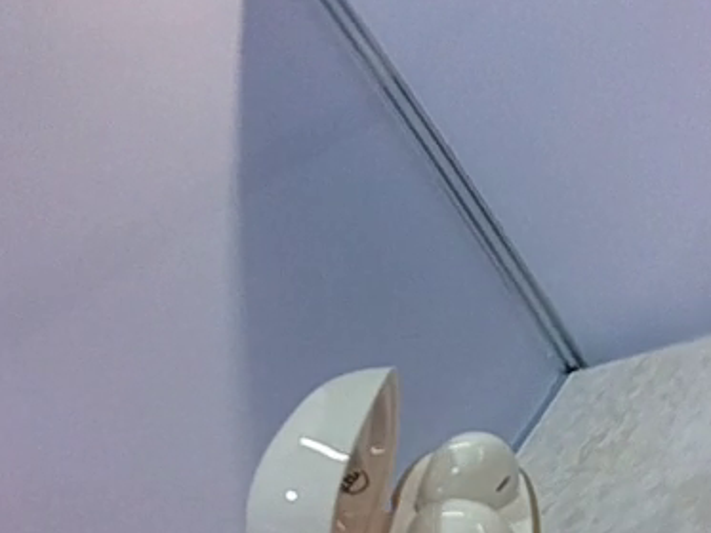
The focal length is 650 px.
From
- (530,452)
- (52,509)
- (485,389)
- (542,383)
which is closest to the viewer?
(52,509)

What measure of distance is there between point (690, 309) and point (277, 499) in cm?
88.7

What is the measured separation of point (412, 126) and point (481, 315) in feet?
0.989

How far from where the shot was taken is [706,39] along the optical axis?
639mm

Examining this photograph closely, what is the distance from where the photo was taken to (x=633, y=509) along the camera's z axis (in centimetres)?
55.5

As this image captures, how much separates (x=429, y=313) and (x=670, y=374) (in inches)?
12.91

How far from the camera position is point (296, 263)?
2.552 ft

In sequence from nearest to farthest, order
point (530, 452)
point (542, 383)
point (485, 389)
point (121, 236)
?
point (121, 236), point (530, 452), point (485, 389), point (542, 383)

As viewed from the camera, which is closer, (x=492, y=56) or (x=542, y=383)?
(x=492, y=56)

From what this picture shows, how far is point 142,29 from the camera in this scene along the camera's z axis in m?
0.755

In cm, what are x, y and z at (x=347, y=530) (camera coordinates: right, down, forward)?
(-0.1, 3.2, 7.5)

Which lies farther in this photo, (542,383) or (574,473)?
(542,383)

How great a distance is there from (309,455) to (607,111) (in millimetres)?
794

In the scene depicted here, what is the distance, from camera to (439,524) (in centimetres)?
7.3

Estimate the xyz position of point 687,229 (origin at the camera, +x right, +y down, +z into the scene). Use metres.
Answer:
(0.432, -0.055, 0.773)

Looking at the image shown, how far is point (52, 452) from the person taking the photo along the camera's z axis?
55.5 cm

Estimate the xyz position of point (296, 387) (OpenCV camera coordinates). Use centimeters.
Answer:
(-6.8, 13.6, 72.3)

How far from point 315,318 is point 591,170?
416mm

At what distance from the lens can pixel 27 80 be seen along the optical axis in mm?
650

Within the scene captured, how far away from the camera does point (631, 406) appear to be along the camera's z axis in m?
0.726

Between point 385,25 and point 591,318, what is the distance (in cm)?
54.7

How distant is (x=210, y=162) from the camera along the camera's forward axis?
0.754m

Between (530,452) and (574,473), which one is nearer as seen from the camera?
(574,473)
